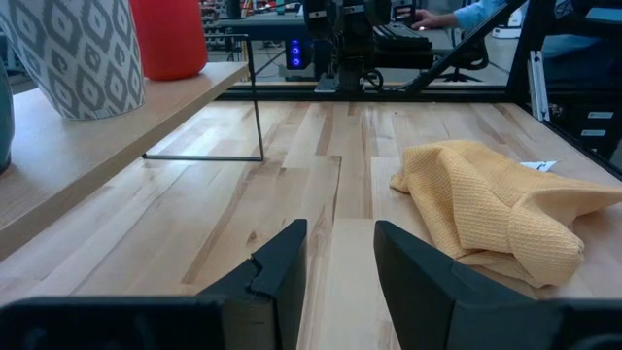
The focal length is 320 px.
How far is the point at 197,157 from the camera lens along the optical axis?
521 mm

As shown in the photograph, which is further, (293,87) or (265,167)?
(293,87)

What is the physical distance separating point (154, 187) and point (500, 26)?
772 mm

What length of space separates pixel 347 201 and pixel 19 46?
0.330m

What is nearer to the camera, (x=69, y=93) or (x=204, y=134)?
(x=69, y=93)

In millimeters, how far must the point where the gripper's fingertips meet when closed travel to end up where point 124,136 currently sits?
181

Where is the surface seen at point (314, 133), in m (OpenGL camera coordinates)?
(0.001, 0.084, -0.593)

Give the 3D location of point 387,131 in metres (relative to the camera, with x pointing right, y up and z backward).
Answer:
(0.138, 0.088, -0.591)

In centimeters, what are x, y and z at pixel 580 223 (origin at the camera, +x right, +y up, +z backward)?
(30.0, -5.0, -34.9)

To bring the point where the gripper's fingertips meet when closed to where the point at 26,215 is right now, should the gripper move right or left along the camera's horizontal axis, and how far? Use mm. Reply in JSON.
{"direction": "left", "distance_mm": 144}

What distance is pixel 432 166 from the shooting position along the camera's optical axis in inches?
14.35

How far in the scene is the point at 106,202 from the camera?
417 mm

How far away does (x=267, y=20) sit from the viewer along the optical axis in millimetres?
951

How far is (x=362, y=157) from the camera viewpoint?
50.5 cm

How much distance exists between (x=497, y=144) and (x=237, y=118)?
50.0 cm

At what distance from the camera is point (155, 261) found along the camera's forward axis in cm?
32.5

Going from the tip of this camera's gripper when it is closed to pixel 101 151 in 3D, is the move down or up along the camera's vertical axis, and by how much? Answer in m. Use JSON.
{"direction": "up", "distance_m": 0.036}

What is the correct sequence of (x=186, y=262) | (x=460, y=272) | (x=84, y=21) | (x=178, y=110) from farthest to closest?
(x=186, y=262), (x=178, y=110), (x=84, y=21), (x=460, y=272)

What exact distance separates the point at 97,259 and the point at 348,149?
0.376 meters

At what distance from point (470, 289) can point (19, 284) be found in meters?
0.407

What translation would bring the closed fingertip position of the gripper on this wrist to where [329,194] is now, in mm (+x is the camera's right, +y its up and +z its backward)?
(11, -3, -308)

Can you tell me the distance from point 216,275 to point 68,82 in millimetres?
199

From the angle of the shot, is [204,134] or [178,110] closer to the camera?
[178,110]

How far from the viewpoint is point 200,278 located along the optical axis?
0.996 feet

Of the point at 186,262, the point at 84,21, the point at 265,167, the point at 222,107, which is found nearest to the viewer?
the point at 84,21

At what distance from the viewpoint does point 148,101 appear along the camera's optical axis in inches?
10.78

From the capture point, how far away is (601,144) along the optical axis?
28.88 inches
